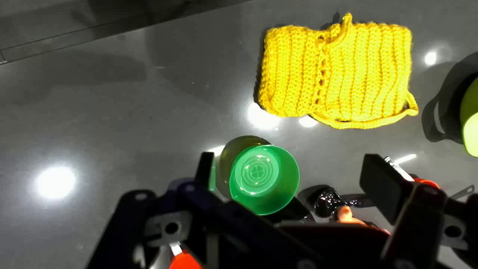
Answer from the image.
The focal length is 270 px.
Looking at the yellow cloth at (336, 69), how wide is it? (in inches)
Around 6.8 in, I'd say.
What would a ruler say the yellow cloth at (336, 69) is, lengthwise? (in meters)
Around 0.264 m, longest side.
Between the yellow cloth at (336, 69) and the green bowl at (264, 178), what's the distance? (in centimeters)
Estimated: 22.1 cm.
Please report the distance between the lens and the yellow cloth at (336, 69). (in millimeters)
450 mm.
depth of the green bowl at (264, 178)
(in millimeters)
It's 487 mm away.
